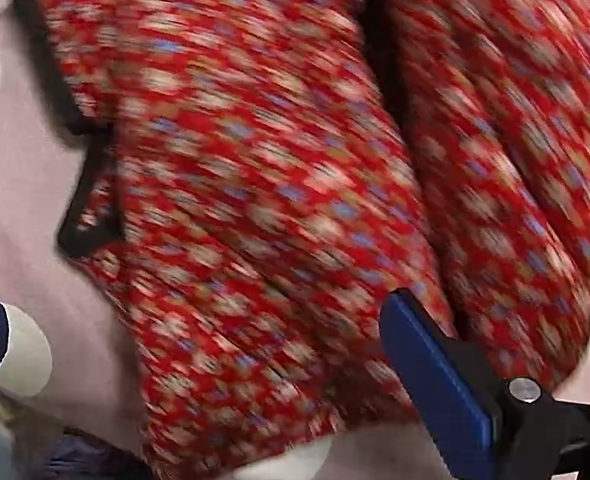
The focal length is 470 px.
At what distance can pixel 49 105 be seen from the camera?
25.1cm

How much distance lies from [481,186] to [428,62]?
0.072 m

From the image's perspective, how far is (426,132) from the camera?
0.783 ft

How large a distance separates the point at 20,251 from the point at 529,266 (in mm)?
287

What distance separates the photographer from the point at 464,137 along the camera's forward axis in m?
0.224

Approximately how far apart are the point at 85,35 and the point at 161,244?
0.421 feet

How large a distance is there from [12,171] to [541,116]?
0.304m

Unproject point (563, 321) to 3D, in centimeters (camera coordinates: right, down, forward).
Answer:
(13.9, 4.7, 20.7)

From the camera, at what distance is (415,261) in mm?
230

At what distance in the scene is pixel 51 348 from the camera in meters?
0.258

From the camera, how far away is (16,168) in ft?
0.809

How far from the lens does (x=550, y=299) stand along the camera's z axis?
0.209 m

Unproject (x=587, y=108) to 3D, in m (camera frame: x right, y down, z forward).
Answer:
(0.154, -0.056, 0.197)

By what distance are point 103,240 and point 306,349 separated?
127 mm

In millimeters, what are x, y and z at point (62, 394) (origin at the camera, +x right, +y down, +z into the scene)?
(-142, 106, 262)

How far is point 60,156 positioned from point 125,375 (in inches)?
5.66

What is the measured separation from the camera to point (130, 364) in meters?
0.270

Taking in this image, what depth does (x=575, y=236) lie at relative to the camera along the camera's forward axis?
0.202 metres
